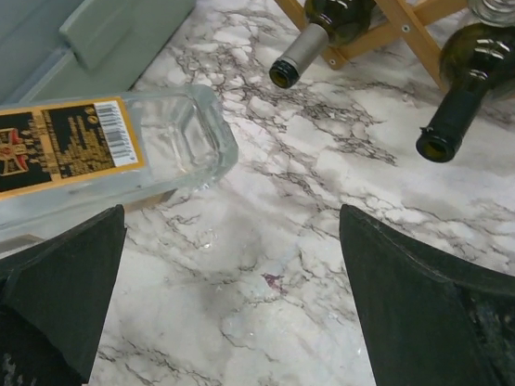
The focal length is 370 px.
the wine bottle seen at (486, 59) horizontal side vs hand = Right.
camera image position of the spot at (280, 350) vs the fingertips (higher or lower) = Lower.
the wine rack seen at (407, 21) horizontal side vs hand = Right.
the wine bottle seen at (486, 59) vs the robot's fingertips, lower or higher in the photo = Higher.
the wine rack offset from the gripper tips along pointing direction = 245 mm.
